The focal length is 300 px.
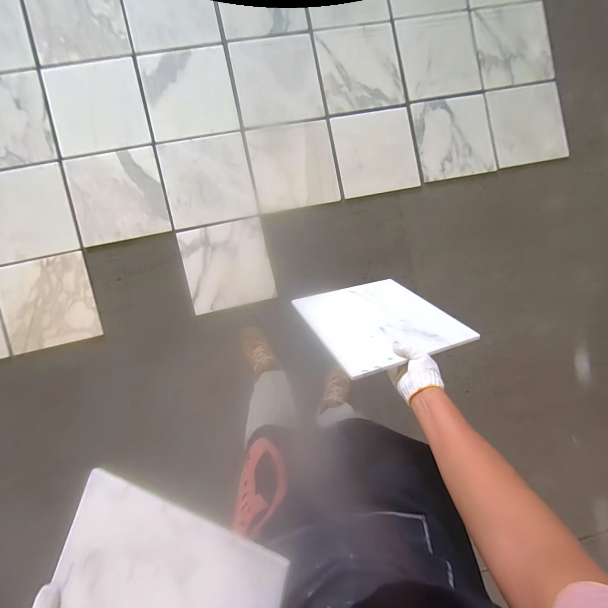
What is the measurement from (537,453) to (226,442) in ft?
5.334

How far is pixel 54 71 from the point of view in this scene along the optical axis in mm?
955

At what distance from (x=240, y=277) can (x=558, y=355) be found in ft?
4.936

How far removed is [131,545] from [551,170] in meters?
1.764

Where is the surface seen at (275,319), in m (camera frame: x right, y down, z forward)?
(-0.104, 0.055, 1.104)

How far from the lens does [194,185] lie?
3.393 feet

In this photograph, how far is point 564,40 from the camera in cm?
112.6

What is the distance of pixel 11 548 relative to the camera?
3.816 ft

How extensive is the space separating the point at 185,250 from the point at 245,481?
2.513ft

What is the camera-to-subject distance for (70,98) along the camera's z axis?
96.9 centimetres

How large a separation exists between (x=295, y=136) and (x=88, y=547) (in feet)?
3.770

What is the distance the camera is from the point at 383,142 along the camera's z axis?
1107 mm

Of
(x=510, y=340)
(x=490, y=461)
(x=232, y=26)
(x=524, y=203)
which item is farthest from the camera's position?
(x=510, y=340)

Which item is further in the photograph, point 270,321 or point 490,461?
point 270,321

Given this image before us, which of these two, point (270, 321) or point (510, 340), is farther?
point (510, 340)

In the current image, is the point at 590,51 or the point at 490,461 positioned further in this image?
the point at 590,51

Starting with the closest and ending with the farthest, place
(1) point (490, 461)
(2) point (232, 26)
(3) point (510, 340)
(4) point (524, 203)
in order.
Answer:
1. (1) point (490, 461)
2. (2) point (232, 26)
3. (4) point (524, 203)
4. (3) point (510, 340)

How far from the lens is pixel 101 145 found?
99.3cm

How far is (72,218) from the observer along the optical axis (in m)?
0.983

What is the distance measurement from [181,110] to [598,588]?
1337 millimetres

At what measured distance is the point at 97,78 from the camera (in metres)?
0.974

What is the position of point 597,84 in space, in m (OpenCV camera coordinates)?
(1.124, -0.842, 1.157)

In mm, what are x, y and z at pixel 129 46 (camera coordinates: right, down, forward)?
(-572, -845, 989)
